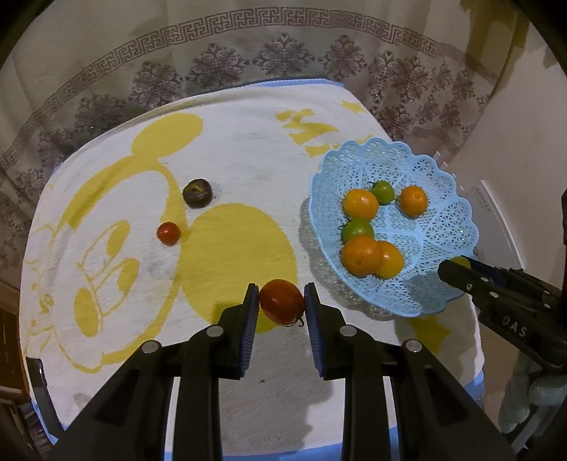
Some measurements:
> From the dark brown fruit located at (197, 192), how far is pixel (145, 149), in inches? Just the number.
7.3
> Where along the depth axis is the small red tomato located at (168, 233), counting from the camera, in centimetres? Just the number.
23.1
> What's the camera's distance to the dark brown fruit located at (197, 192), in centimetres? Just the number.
25.0
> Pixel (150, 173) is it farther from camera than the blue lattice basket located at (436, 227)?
Yes.
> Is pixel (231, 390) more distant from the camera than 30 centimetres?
No.
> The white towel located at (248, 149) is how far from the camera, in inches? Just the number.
11.8
